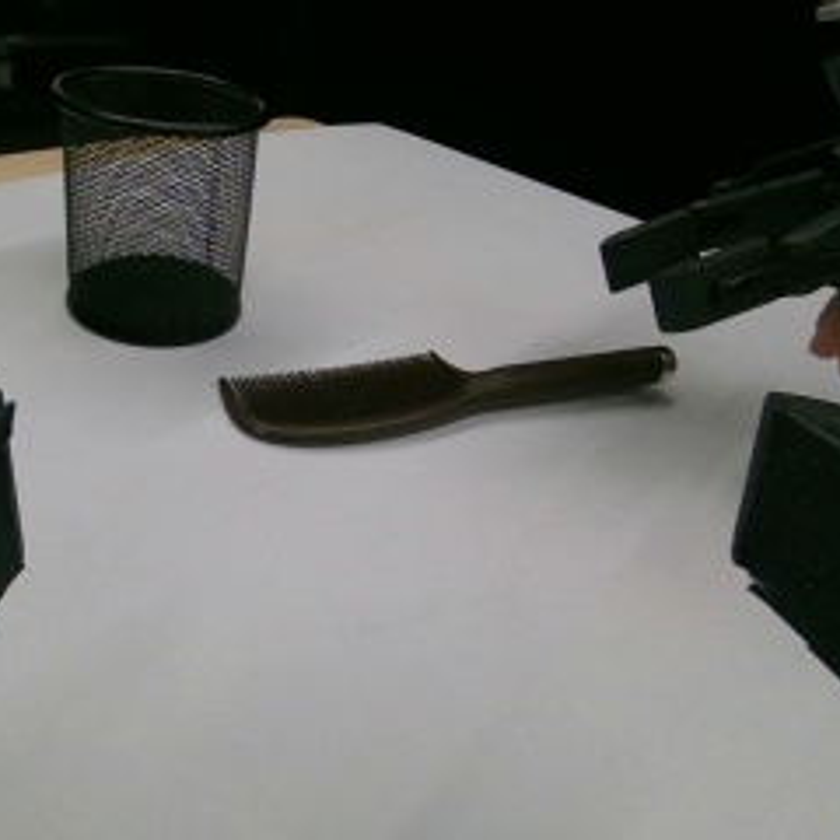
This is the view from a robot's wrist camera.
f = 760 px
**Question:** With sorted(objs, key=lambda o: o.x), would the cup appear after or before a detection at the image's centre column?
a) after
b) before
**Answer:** b)

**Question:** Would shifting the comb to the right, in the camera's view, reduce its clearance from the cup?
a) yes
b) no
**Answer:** b)

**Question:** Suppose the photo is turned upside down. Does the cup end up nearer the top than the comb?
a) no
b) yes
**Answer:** a)

